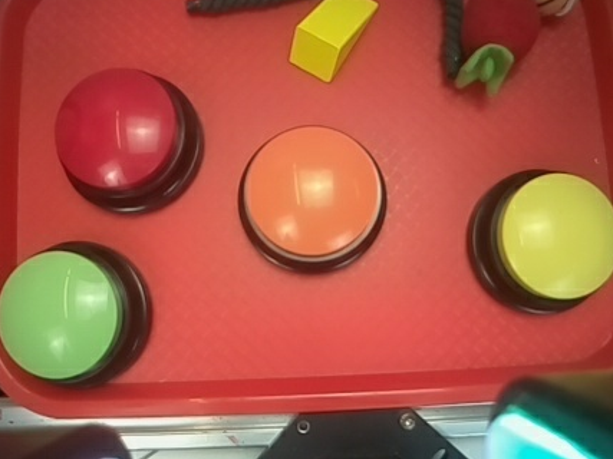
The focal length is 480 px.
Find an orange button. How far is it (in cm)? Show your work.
Location: (312, 194)
Edges: (312, 126), (312, 270)
Size in the image = 270 - 126 = 144 px
Real size ≈ 7.9 cm
Distance = focal length * real size / size in the image = 480 * 7.9 / 144 = 26.3 cm
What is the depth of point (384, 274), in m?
0.291
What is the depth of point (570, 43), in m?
0.305
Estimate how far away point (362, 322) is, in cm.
28.9
